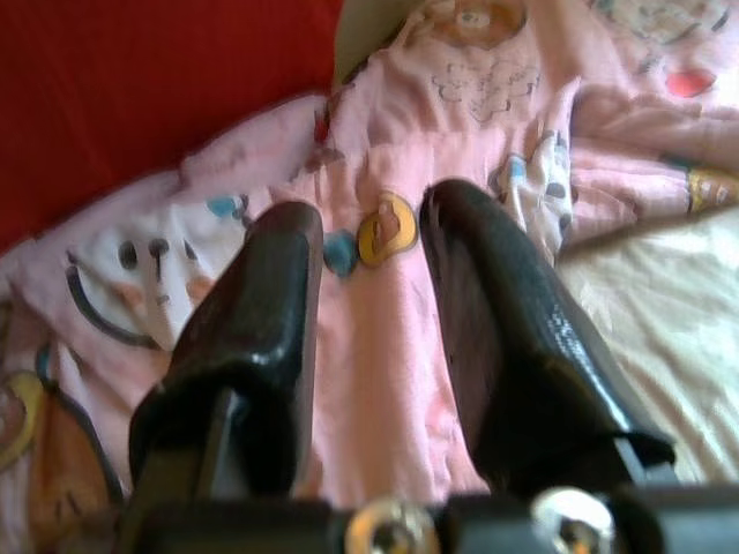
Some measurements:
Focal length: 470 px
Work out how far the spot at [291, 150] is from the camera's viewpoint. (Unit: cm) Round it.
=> 53 cm.
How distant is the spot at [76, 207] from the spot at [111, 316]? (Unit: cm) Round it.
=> 17 cm.
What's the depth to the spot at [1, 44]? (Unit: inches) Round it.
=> 12 in.
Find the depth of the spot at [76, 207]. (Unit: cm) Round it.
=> 47 cm.
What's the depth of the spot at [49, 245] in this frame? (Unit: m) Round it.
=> 0.42 m.
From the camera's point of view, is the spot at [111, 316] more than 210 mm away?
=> Yes.
